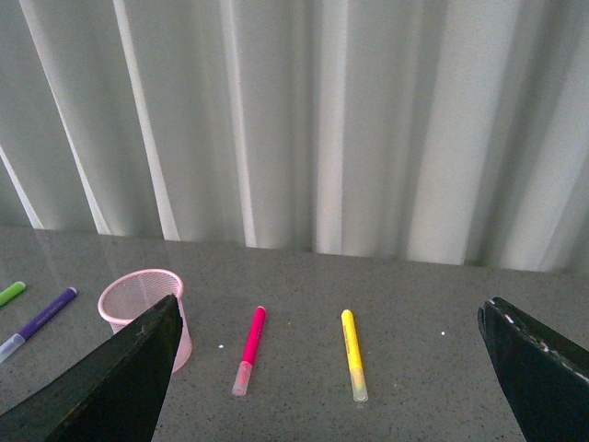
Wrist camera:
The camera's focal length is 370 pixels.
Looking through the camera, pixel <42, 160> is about 69.0 cm away.
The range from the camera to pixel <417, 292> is 55.9 cm.
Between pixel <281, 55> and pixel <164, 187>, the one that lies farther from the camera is pixel <164, 187>.
